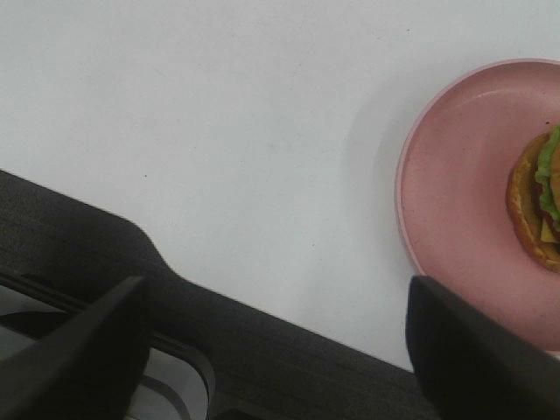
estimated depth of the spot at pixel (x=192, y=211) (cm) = 32
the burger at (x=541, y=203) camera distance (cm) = 27
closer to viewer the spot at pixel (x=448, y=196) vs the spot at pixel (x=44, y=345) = spot at pixel (x=44, y=345)
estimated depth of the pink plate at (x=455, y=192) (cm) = 32
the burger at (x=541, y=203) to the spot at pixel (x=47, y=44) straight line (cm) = 36
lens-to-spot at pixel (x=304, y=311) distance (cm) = 31
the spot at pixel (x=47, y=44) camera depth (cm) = 34
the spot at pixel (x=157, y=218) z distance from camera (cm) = 32
